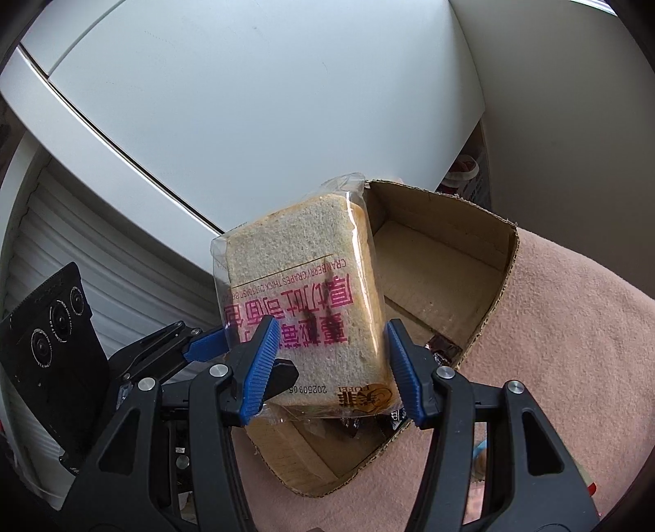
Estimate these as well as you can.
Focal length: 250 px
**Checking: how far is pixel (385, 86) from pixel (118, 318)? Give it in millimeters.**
Approximately 540 mm.

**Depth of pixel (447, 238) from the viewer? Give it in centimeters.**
Its depth is about 22.7 cm.

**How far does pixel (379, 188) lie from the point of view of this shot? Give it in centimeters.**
24.9 cm, roughly.

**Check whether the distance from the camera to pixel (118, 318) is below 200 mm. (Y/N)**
N

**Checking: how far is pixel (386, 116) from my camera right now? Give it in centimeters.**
About 30.5 cm.

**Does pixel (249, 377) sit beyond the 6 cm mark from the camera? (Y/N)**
Y

